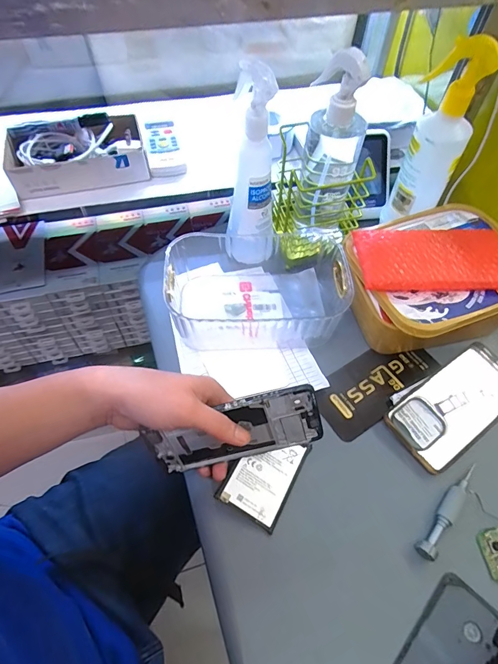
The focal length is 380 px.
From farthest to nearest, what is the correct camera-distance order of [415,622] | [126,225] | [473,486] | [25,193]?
[126,225], [25,193], [473,486], [415,622]

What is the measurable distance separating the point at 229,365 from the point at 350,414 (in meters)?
0.154

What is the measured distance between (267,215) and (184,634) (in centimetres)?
98.7

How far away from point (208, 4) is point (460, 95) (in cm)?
27.3

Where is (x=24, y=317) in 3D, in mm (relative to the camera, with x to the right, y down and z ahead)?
(-453, -29, 776)

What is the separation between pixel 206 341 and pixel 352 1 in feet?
1.273

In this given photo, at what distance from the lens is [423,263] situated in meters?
0.421

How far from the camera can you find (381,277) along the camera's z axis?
418mm

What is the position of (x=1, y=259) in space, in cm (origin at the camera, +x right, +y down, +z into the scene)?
(-50.5, -14.7, 78.4)

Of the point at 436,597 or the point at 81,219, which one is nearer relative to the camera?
the point at 436,597

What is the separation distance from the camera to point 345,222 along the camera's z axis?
0.519 metres

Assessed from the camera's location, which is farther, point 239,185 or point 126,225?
point 126,225

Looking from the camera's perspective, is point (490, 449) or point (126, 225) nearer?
point (490, 449)

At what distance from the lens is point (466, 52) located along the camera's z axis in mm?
381

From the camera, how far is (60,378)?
33.3cm

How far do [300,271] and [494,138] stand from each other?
1.059 ft

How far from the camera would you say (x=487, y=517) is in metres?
0.374

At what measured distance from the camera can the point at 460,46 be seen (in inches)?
14.93

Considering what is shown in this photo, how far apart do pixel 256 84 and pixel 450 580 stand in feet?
1.647

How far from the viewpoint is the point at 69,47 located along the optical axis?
70.1cm

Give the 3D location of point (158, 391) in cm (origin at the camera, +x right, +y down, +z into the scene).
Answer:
(-7.5, 4.9, 31.8)

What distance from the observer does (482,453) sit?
0.404 meters

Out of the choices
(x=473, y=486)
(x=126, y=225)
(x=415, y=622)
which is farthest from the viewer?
(x=126, y=225)
